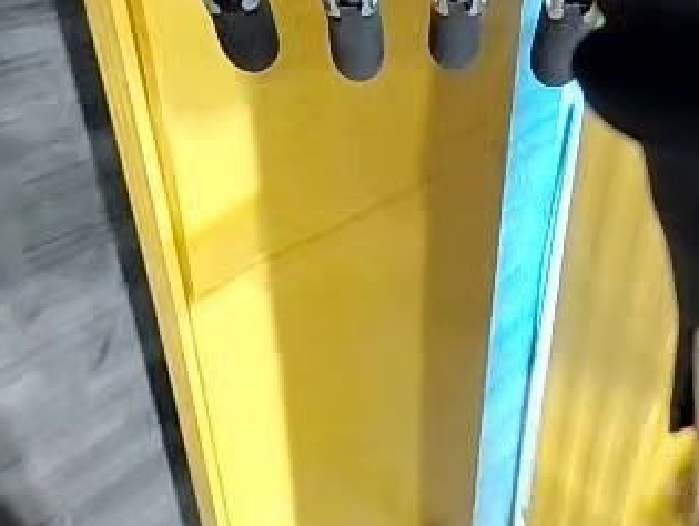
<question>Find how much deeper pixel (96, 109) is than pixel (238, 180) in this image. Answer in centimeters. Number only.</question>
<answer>12.9</answer>
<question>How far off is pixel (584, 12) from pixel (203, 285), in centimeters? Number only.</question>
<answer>45.9</answer>
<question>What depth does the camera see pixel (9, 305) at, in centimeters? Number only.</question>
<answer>70.6</answer>
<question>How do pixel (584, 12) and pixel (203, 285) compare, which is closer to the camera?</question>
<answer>pixel (584, 12)</answer>
